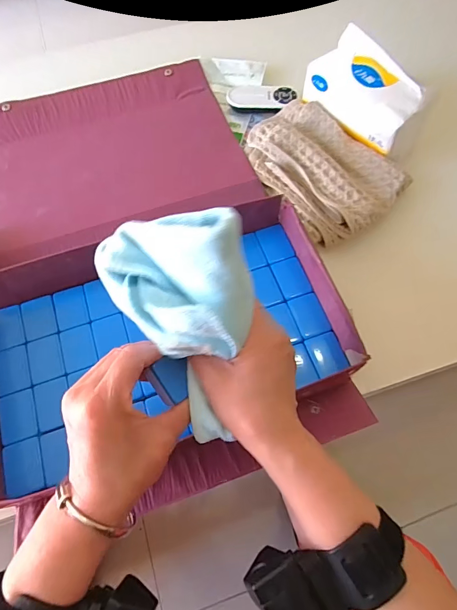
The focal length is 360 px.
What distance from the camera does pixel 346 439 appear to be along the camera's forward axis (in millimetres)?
1220

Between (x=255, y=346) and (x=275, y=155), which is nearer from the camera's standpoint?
(x=255, y=346)

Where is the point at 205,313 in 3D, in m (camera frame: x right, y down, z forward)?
(-0.013, 0.005, 0.209)

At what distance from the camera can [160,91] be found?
22.69 inches

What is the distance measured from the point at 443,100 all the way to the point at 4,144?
0.950 m

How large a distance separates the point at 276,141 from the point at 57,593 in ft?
1.672

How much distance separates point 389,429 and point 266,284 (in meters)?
0.938

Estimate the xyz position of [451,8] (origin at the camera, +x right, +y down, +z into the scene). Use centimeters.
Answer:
(54.8, -72.8, 88.1)

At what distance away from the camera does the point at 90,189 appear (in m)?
0.515

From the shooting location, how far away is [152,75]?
1.917 feet

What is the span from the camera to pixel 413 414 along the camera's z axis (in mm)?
1063

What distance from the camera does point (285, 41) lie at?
1305 mm

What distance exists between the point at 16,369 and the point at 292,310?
1.013 feet

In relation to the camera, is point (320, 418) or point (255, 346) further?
point (320, 418)

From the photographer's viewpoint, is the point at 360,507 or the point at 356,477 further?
the point at 356,477

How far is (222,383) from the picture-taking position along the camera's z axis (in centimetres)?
25.0

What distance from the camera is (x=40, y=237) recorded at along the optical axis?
479mm

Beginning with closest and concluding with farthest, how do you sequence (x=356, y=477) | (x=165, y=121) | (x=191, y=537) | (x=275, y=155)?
(x=275, y=155), (x=165, y=121), (x=191, y=537), (x=356, y=477)

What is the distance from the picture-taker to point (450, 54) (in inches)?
34.67

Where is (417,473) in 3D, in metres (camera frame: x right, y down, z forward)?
(0.562, 0.501, 1.070)

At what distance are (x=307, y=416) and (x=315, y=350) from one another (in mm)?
71

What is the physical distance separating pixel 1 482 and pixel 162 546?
45.1 cm

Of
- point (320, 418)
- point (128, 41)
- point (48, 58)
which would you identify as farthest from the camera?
point (48, 58)
